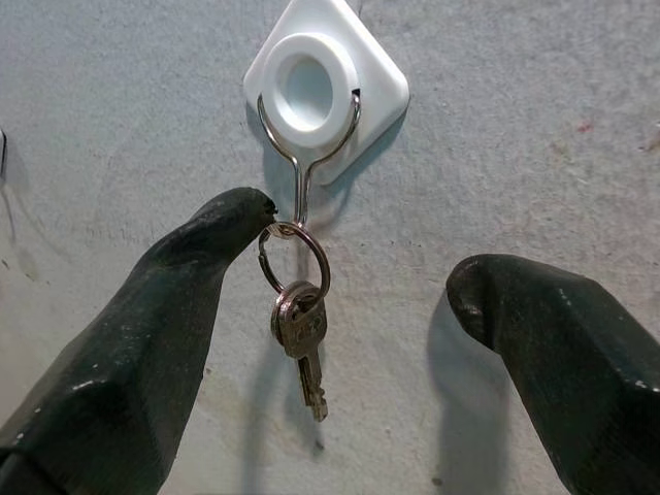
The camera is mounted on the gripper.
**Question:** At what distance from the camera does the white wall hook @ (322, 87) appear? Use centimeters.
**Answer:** 12.9 cm.

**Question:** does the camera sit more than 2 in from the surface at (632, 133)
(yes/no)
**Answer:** Yes.

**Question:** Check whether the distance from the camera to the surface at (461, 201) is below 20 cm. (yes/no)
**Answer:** Yes.

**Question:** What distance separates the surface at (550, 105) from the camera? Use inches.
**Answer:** Approximately 4.1 in.

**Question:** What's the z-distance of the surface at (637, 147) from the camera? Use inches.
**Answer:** It's roughly 3.8 in from the lens.

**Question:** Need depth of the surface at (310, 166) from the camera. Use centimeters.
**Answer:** Approximately 14.0 cm.

